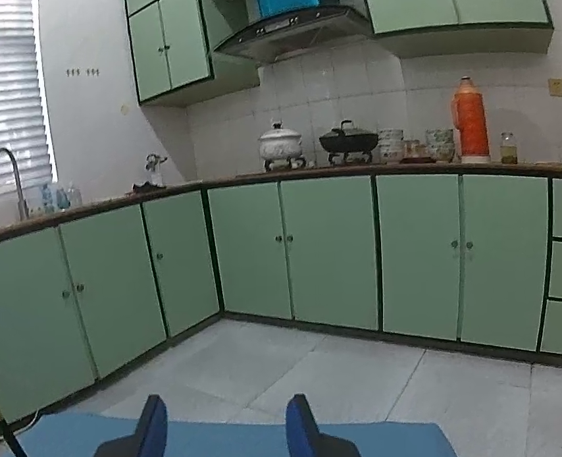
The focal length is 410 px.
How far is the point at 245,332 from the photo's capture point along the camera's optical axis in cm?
203.2

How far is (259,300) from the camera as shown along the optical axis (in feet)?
6.922

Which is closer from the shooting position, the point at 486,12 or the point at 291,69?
the point at 486,12

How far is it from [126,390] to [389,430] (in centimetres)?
141.3

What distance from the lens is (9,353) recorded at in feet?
3.960

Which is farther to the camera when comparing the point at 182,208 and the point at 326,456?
the point at 182,208

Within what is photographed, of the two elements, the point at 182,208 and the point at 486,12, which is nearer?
the point at 486,12

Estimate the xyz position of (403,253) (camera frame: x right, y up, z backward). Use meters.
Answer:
(0.509, -0.090, -1.638)

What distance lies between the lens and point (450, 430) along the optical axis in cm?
109.7

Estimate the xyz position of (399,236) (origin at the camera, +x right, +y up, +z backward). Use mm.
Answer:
(491, -18, -1632)

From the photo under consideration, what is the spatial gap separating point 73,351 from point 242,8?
2199 millimetres

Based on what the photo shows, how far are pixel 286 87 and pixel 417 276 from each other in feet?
4.502

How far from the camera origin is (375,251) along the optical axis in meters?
1.707

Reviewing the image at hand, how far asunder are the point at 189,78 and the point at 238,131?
0.534 metres

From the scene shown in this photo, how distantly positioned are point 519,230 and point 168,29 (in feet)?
6.895

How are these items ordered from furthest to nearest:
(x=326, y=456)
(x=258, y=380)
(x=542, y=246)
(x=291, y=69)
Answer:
(x=291, y=69)
(x=258, y=380)
(x=542, y=246)
(x=326, y=456)

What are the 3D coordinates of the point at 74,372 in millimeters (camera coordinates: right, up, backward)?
(-845, -569, -1429)

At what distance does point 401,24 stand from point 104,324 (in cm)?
180.6

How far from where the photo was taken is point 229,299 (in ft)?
7.283

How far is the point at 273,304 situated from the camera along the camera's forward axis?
206.5 cm

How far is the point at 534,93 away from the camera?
5.336ft

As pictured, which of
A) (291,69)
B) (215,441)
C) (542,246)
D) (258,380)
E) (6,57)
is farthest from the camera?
(291,69)

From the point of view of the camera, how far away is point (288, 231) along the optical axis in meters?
1.921
